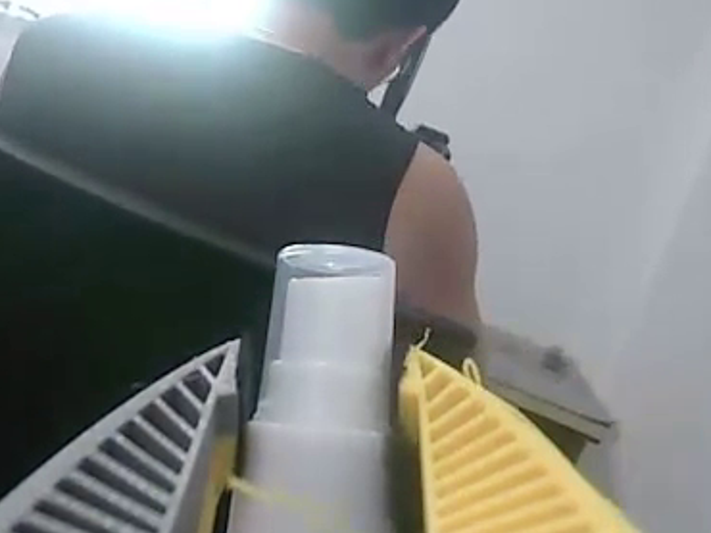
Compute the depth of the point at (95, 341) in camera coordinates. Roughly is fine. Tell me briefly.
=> Approximately 23 in.
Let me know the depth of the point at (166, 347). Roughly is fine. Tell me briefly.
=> Roughly 23 in from the viewpoint.
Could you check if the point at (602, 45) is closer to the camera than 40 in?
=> No
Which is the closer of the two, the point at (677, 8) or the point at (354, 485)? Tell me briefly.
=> Pretty sure it's the point at (354, 485).
